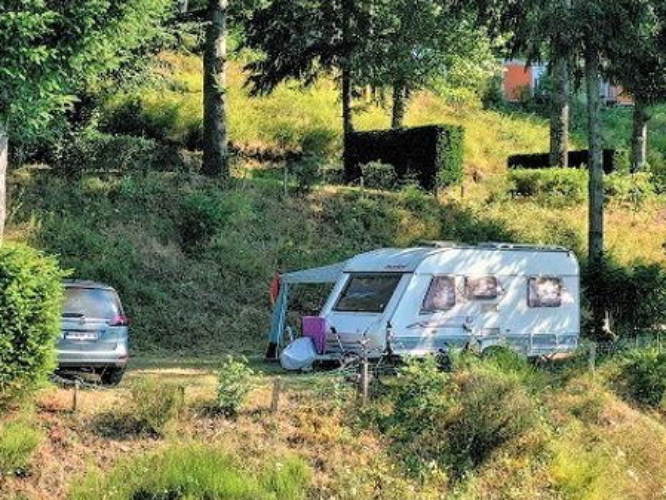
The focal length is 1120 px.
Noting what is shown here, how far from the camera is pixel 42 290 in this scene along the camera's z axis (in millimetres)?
12824

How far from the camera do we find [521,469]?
1379 cm

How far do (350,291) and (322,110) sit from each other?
716 inches

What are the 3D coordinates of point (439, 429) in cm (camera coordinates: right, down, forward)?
(131, 217, 1385)

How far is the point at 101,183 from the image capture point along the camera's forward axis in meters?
24.7

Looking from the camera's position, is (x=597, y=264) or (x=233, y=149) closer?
(x=597, y=264)

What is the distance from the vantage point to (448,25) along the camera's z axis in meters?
25.7

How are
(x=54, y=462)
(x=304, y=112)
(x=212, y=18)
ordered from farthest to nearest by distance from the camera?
1. (x=304, y=112)
2. (x=212, y=18)
3. (x=54, y=462)

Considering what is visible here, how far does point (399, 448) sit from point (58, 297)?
431 cm

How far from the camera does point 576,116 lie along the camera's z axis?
4745cm

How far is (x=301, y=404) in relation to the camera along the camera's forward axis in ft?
46.5

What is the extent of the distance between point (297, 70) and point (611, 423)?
15.7 meters

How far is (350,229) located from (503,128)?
729 inches

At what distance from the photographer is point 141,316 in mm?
21576

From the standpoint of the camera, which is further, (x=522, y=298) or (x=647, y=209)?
(x=647, y=209)

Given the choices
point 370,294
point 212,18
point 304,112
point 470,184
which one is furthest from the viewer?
point 304,112

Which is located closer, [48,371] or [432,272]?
[48,371]

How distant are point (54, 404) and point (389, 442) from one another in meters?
3.87

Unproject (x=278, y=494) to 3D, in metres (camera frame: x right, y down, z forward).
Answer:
(-0.56, 2.57, 12.30)

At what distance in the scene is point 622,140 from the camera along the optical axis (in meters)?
43.8

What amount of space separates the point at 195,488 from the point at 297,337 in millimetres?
7753

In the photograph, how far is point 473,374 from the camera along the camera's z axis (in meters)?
14.4

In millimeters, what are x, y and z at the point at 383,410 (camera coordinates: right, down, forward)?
(638, 1966, 14136)
